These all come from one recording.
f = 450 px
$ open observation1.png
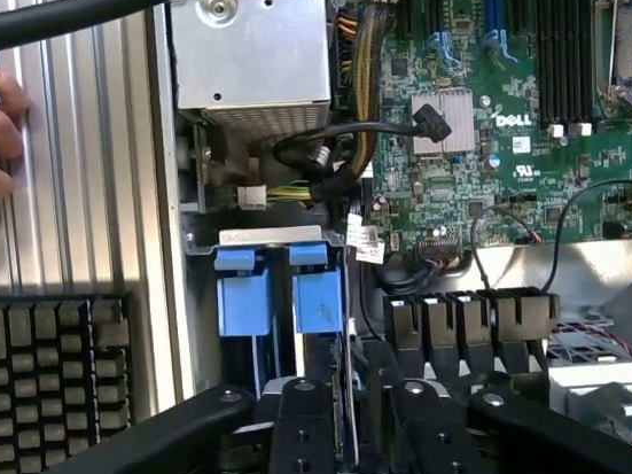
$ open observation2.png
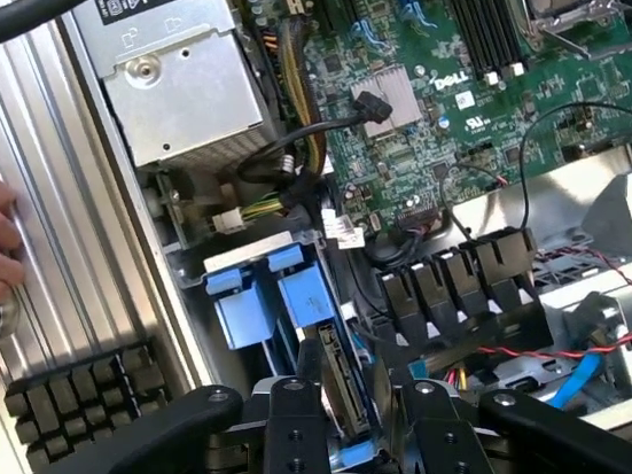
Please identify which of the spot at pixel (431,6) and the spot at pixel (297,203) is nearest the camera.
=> spot at pixel (297,203)
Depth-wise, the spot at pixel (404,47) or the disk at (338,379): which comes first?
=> disk at (338,379)
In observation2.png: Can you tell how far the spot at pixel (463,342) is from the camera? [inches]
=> 8
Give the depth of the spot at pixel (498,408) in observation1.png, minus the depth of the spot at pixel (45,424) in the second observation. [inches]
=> -10
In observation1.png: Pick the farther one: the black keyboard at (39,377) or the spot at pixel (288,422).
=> black keyboard at (39,377)
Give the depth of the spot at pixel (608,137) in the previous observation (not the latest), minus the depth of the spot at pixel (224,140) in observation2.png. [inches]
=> 5
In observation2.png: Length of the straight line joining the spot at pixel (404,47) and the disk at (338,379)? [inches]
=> 10
